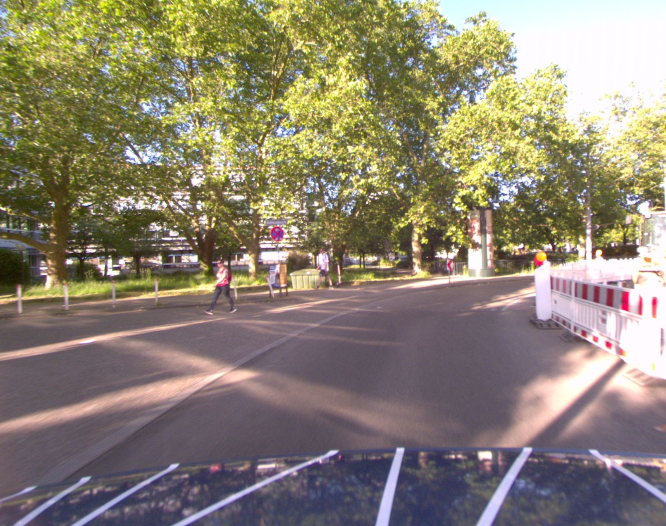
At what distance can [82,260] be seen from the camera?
169ft

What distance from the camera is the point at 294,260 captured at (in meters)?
58.5

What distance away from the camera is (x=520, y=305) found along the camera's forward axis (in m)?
10.6

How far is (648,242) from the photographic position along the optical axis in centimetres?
950

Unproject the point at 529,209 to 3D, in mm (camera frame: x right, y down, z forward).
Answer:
(14966, -4076, 26151)

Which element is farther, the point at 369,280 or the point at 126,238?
the point at 126,238

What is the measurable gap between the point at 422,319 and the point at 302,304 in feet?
17.7

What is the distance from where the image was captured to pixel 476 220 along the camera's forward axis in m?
20.8

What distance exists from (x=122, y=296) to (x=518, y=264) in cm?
2723

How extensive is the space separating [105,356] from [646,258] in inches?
489

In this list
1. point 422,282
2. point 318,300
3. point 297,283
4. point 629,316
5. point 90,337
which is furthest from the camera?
point 422,282

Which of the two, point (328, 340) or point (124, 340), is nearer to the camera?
point (328, 340)

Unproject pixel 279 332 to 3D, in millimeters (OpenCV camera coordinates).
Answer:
(-1090, 1554, 8873)

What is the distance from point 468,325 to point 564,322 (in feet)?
7.46

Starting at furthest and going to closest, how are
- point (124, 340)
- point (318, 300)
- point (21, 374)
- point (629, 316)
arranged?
point (318, 300)
point (124, 340)
point (21, 374)
point (629, 316)

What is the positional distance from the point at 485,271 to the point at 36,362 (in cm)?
1922

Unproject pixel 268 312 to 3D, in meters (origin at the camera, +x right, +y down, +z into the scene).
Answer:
(-1.84, 1.53, 12.35)

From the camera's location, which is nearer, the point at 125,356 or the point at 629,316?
the point at 629,316

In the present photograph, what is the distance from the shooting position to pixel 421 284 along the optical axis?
18198 mm

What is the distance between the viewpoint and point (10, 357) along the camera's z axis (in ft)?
27.2

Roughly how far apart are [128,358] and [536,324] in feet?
25.2

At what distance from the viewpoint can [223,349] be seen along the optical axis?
752cm

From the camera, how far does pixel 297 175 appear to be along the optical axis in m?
20.9
